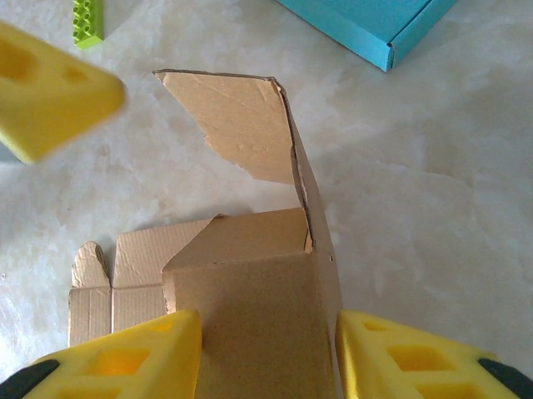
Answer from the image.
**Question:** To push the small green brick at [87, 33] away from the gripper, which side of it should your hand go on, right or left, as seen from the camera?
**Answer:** right

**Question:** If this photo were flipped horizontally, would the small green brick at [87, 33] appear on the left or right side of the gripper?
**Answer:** right

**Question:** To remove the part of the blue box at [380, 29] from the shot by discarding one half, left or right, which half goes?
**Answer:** right

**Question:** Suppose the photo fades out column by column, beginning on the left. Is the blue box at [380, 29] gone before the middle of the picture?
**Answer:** no

